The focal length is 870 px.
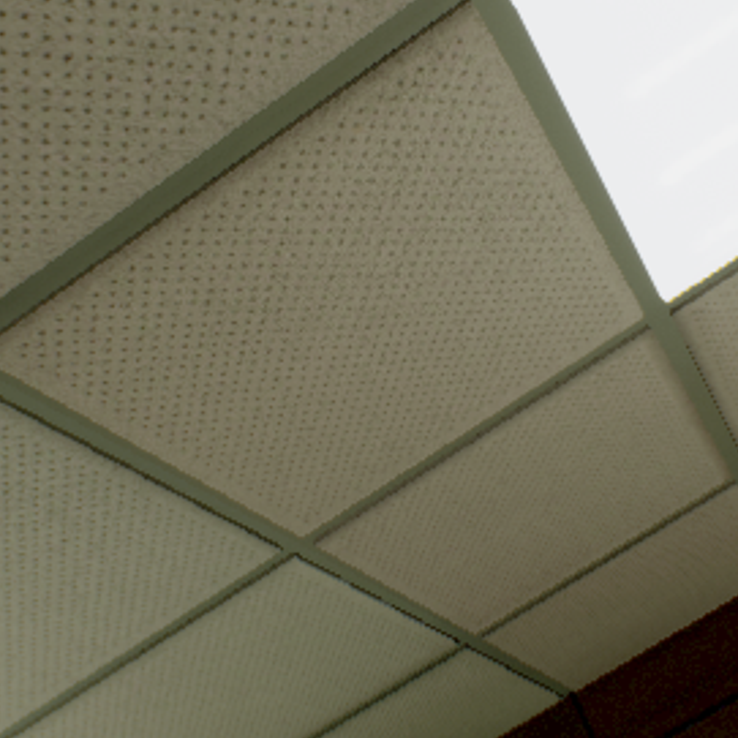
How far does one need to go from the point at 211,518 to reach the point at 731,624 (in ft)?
7.86

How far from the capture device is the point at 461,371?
1.85 m

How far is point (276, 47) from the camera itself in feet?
3.85

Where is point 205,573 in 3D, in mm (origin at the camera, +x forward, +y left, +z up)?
(2105, 372, -455)

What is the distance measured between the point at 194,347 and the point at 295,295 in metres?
0.20

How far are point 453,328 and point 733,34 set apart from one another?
2.44ft

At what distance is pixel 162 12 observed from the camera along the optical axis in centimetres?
109

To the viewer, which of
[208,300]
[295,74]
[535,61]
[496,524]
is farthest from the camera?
[496,524]

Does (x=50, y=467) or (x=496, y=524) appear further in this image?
(x=496, y=524)

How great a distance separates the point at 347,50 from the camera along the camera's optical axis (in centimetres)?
122

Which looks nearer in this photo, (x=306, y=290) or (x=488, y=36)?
(x=488, y=36)

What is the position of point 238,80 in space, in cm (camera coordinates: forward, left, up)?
(119, 18, 41)

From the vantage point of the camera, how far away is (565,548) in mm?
2645

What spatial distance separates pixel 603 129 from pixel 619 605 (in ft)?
6.94

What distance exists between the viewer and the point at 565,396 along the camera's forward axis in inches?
80.6

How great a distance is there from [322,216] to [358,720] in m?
2.16

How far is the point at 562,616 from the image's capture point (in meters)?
3.02

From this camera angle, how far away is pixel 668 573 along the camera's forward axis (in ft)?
10.0

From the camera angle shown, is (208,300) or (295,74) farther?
(208,300)

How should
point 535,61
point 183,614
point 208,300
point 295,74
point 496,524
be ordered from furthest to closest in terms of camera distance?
point 496,524 → point 183,614 → point 208,300 → point 535,61 → point 295,74

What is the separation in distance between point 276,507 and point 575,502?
2.96 ft

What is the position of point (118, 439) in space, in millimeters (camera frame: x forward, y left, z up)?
(1692, 468, -122)

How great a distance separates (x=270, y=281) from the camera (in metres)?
1.49
